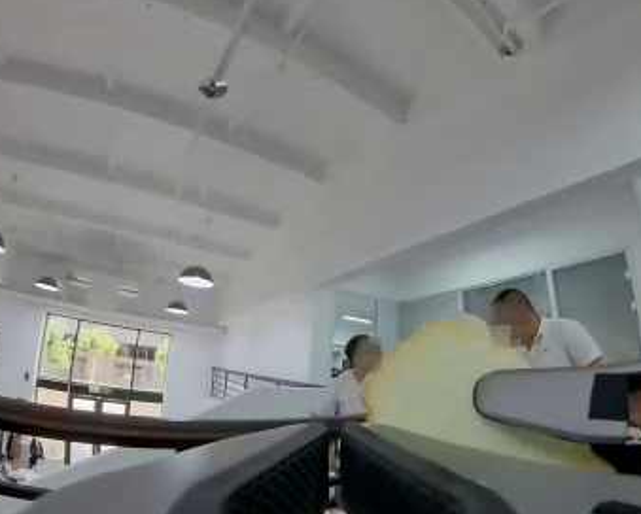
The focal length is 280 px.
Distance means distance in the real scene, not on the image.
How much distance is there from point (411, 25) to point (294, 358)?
408.7 centimetres

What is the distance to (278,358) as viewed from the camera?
170.59 inches

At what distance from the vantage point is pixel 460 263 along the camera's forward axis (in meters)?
3.897

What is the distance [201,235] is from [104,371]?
178.53 inches

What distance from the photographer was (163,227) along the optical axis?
524.1cm

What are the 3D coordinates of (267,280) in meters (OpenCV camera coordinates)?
(-0.935, 0.409, 4.968)

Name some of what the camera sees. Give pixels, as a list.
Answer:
- bread (449,373)

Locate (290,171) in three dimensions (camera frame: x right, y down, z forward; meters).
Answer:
(-0.405, -1.152, 3.763)

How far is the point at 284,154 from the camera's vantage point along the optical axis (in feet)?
12.064

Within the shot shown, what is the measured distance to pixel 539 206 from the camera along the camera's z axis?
1.524m

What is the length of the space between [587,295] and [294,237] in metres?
4.037

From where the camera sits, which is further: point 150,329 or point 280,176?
point 150,329

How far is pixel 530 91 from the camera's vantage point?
1.613 metres

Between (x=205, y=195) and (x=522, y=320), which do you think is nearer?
(x=522, y=320)

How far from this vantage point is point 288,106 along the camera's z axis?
2.999m

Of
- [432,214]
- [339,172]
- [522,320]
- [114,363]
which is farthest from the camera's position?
[114,363]

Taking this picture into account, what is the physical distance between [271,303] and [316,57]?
384.4cm

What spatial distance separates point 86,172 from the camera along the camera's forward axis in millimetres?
3617
